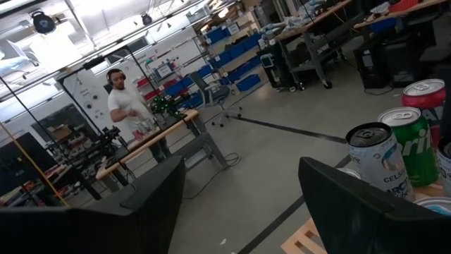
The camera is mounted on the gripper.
- How much space is there between your fingertips and the red can seen at column 425, row 94? In centimeters, please. Just the number.
= 41.4
- Does reaching the green can seen at column 403, row 118 mean moving the hand left or right?
= right
